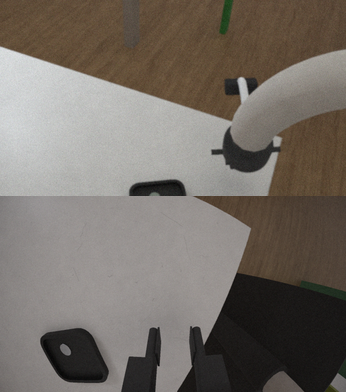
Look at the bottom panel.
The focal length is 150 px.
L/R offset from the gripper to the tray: Left: 0.149 m.
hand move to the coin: Left: 0.169 m / down: 0.060 m / forward: 0.007 m.
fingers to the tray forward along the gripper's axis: 0.007 m.
